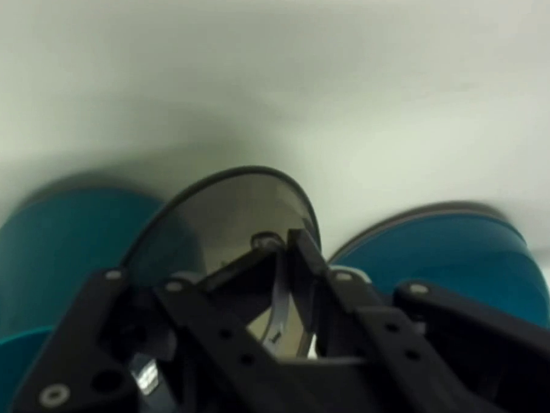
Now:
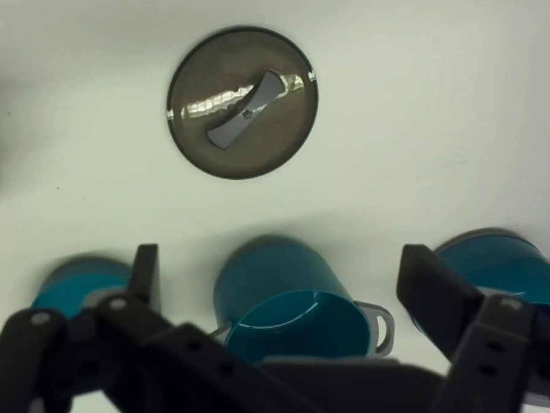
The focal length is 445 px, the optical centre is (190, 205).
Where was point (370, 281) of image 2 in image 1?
hidden
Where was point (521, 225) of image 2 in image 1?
[511, 201]
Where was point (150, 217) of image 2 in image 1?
out of view
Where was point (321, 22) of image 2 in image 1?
out of view
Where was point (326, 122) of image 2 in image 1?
out of view
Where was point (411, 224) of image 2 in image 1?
[347, 182]
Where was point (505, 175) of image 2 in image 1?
[523, 121]
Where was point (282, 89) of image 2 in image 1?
out of view
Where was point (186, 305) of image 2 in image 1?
out of view
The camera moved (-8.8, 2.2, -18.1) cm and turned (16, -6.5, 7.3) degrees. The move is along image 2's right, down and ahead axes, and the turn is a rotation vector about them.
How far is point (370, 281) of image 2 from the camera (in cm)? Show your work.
In image 1: hidden, so can't triangulate
Depth by eye ≈ 42.4 cm
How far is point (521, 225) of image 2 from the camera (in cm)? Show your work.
In image 1: (511, 201)
Lens distortion: small
With the camera's turn undone = (511, 201) rotated by (-16, 6.5, -7.3) degrees = (610, 283)
Disparity in x = 610 - 521 = 89 px
Pixels from centre = 610 - 190 = 420 px
Depth = (focal length · move right - pixels from centre · move ahead) / disparity = (445 · (-8.8) - 420 · (-18.1)) / 89 = (-3916 - (-7602)) / 89 = 3686 / 89 = 41.4 cm
